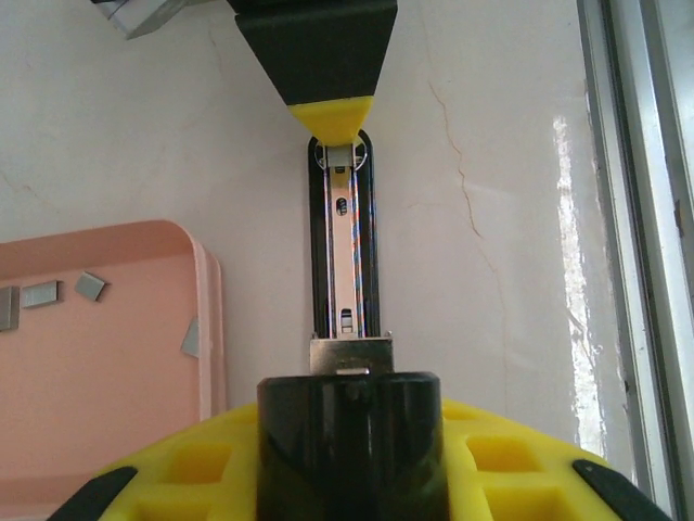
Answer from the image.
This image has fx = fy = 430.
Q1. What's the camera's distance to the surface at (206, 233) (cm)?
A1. About 25.1 cm

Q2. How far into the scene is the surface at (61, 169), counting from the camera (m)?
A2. About 0.276 m

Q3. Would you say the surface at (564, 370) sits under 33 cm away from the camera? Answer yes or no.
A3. Yes

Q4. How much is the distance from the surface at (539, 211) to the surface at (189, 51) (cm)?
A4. About 24.1 cm

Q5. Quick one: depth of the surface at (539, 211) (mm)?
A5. About 224 mm

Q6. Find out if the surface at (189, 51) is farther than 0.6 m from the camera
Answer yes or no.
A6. No

